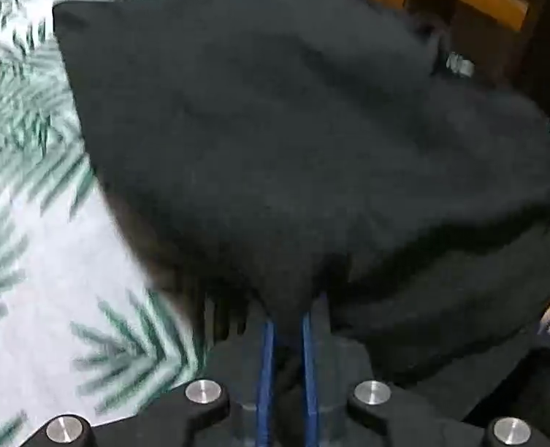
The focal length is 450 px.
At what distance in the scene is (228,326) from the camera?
164 mm

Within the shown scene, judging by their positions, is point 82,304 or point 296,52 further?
point 296,52

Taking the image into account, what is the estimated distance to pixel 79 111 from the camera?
8.68 inches

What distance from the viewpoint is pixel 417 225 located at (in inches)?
7.07

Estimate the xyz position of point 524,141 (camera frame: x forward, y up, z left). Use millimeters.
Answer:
(241, 48, -151)

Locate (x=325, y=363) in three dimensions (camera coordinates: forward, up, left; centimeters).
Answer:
(9.2, -2.9, -1.0)

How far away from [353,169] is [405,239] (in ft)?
0.154

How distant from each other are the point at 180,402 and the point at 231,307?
92 mm

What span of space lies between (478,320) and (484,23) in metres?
1.501

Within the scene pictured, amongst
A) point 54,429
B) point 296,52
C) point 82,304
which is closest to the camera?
point 54,429

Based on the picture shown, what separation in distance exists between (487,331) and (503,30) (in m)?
1.467

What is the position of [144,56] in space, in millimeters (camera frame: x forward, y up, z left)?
(249, 98, 78)

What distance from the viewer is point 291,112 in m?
0.227

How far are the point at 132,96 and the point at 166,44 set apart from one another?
0.177 feet

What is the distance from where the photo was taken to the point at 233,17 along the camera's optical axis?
0.897ft

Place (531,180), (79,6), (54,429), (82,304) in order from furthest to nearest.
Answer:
(79,6) → (531,180) → (82,304) → (54,429)

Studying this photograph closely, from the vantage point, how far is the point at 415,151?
22.3 centimetres

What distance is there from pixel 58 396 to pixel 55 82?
18.7 centimetres

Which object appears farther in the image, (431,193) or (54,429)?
(431,193)

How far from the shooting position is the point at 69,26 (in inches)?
10.68

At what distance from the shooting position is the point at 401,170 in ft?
0.687

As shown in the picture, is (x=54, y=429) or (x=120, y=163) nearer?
(x=54, y=429)

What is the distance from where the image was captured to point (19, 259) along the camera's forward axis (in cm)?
16.2
